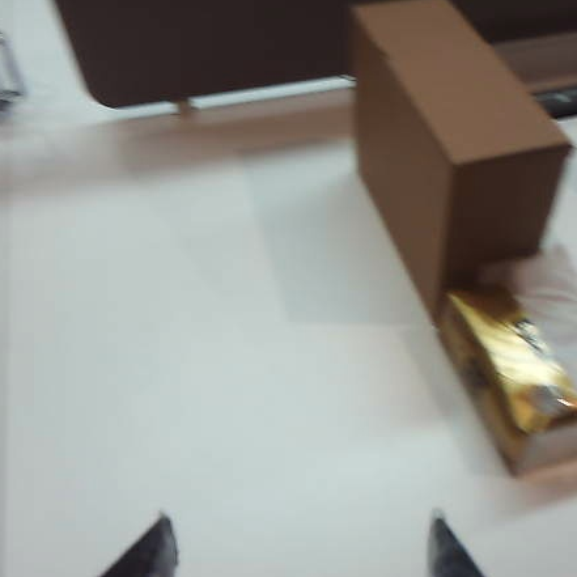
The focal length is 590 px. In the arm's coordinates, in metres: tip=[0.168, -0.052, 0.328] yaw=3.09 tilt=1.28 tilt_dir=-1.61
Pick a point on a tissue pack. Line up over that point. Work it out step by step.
Tissue pack: at (538, 386)
Going straight down, the gripper lands: below the picture
Offset right in the picture ≈ 0.125 m
Offset up in the picture ≈ 0.211 m
Picture right, in the arm's axes = (cos(yaw), sin(yaw)) = (cos(3.09), sin(3.09)) = (-0.999, 0.052)
Picture up, in the arm's axes = (-sin(yaw), cos(yaw)) = (-0.052, -0.999)
Move = offset right · picture right + offset up · picture up = 0.125 · (-0.999, 0.052) + 0.211 · (-0.052, -0.999) = (-0.136, -0.204) m
Goal = tip + move = (0.168, -0.052) + (-0.136, -0.204) = (0.032, -0.256) m
Length of the move = √((-0.136)² + (-0.204)²) = 0.245 m
Lined up before the move (within 0.02 m)? 0.245 ≥ 0.02, so no
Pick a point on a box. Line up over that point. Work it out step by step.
Box: at (453, 149)
Going straight down, the gripper lands: below the picture
Offset right in the picture ≈ 0.066 m
Offset up in the picture ≈ 0.318 m
Picture right, in the arm's axes = (cos(yaw), sin(yaw)) = (cos(3.09), sin(3.09)) = (-0.999, 0.052)
Picture up, in the arm's axes = (-sin(yaw), cos(yaw)) = (-0.052, -0.999)
Move = offset right · picture right + offset up · picture up = 0.066 · (-0.999, 0.052) + 0.318 · (-0.052, -0.999) = (-0.082, -0.314) m
Goal = tip + move = (0.168, -0.052) + (-0.082, -0.314) = (0.086, -0.366) m
Length of the move = √((-0.082)² + (-0.314)²) = 0.325 m
Lined up before the move (within 0.02 m)? 0.325 ≥ 0.02, so no
